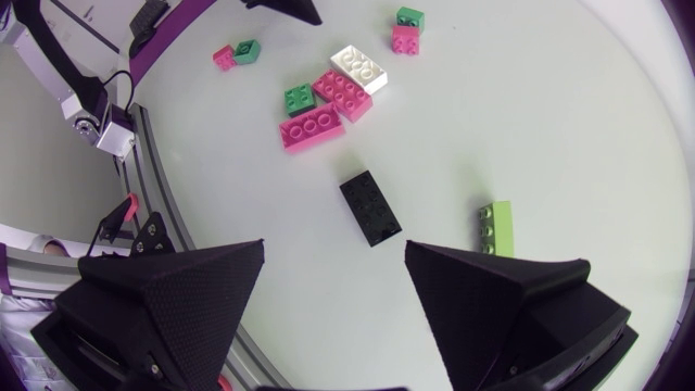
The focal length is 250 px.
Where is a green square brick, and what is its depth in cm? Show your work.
Pixel: (300, 102)
Edges: (285, 105), (313, 95)
Size in the image = √((313 − 285)² + (105 − 95)²) = 30 px
Actual size ≈ 3.3 cm
Distance = focal length × actual size ÷ size in the image = 250 × 3.3 ÷ 30 = 27.5 cm
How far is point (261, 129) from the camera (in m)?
0.29
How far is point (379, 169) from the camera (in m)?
0.24
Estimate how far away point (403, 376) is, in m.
0.18
